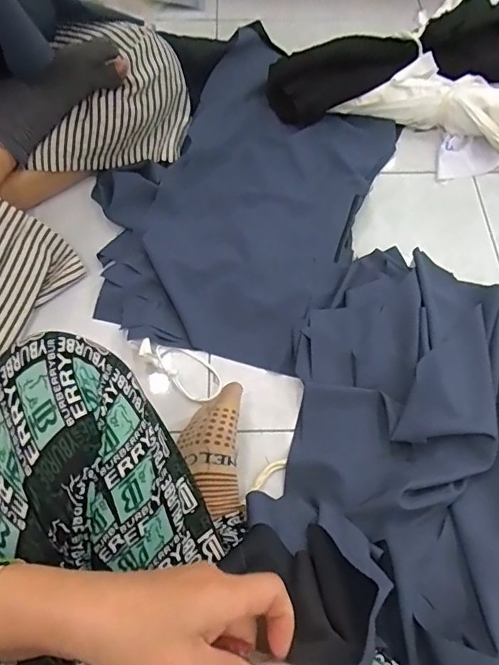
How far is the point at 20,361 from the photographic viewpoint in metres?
0.380

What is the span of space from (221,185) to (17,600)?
1.794 feet

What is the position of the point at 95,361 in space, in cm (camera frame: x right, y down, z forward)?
(-12.9, 2.5, 39.8)

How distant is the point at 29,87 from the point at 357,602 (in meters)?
0.665

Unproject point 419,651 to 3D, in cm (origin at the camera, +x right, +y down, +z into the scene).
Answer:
(15.4, 28.8, 43.2)

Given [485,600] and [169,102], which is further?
[169,102]

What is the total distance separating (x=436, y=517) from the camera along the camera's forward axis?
48.2 cm

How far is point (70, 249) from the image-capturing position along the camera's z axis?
2.091 ft

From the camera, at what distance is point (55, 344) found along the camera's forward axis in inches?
15.27

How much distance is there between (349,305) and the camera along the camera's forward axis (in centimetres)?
60.3

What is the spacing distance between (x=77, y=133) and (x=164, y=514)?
52.4cm

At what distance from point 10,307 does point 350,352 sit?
1.387 feet

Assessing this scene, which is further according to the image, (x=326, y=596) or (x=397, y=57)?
(x=397, y=57)

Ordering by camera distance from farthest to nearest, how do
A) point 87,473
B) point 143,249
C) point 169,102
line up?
point 169,102
point 143,249
point 87,473

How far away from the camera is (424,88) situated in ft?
2.423

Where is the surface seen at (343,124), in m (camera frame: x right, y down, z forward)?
(0.148, -0.328, 0.752)

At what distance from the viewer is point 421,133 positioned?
0.772 m

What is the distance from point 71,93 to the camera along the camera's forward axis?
612 mm

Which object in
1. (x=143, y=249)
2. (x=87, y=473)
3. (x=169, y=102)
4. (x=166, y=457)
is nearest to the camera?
(x=87, y=473)

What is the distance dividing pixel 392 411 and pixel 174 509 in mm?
269

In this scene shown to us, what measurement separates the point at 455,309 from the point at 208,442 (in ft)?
1.126

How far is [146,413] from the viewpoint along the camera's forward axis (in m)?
0.403

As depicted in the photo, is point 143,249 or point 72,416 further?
point 143,249
